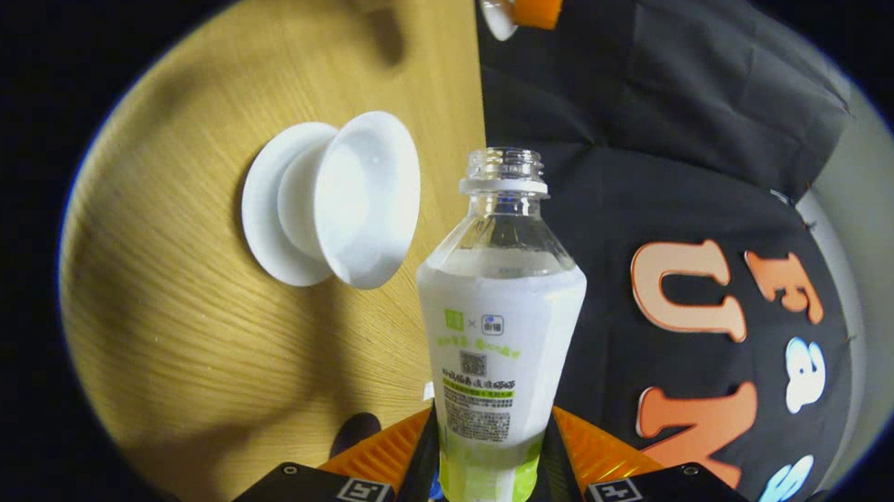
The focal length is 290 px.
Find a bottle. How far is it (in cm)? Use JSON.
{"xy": [501, 278], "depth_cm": 7.6}
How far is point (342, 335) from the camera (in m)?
0.19
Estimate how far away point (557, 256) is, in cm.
8.7
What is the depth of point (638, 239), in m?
0.62
